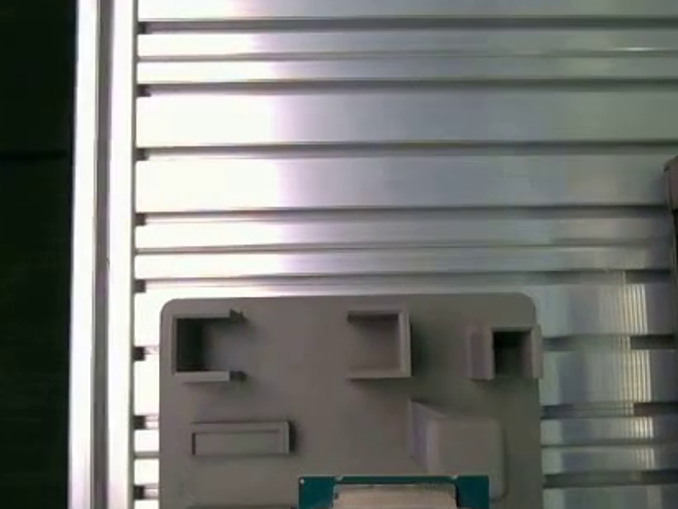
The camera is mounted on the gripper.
(1) So how far away from us is the surface at x=289, y=69 in this picture?
Solution: about 408 mm
(2) What's the camera depth reading for the surface at x=220, y=100?
Solution: about 405 mm
(3) Looking at this photo, what's the depth of the surface at x=463, y=53?
Solution: about 409 mm
(4) Give the depth of the surface at x=562, y=45 relative to the camera.
Solution: about 410 mm
